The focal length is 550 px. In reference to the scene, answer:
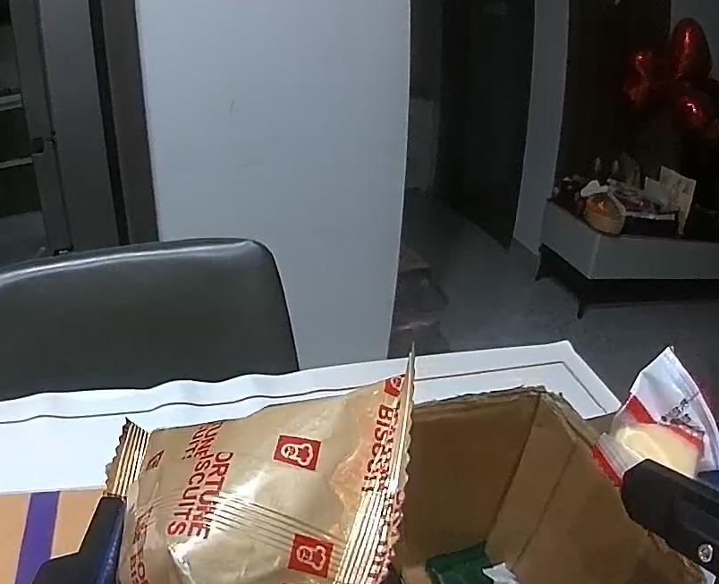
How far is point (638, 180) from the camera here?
2.390 m

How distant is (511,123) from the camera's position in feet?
8.945

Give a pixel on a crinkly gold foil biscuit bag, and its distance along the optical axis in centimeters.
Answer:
[266,534], 7.7 centimeters

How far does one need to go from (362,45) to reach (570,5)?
58.33 inches

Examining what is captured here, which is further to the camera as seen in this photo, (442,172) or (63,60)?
(442,172)

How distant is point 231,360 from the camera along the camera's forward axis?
554mm

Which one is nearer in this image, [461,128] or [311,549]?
[311,549]

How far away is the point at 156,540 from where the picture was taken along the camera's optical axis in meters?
0.075

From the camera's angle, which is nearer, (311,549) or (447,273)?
(311,549)

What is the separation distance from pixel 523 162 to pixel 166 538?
282.1cm

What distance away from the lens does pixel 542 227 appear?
251.8 cm

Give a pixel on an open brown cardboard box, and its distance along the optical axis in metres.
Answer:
(579, 480), 0.272 metres

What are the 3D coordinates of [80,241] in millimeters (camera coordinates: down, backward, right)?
(-155, -1346, -738)

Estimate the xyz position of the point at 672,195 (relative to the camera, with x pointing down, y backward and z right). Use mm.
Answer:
(-501, -2320, 1529)

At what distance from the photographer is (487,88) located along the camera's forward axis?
289.6 cm

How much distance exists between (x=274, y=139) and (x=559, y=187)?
63.91 inches

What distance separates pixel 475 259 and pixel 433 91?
4.383ft

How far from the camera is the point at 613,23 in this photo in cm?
209.6

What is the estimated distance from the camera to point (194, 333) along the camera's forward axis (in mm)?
541
